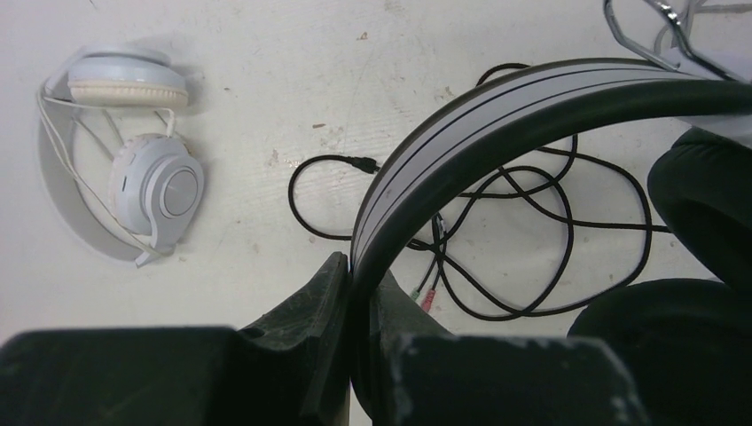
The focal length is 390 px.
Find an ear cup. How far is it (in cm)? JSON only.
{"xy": [701, 173], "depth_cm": 11.5}
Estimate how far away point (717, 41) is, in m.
0.334
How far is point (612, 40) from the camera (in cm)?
34.2
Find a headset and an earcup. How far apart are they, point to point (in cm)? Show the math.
Headset: pixel (113, 77), depth ≈ 30.4 cm
Earcup: pixel (672, 324), depth ≈ 15.7 cm
Difference across the image ≈ 36.7 cm
Depth difference = 30.4 - 15.7 = 14.7 cm
Straight-line distance = sqrt(difference across the image^2 + depth difference^2) = sqrt(36.7^2 + 14.7^2) = 39.5 cm
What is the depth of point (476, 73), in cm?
35.3
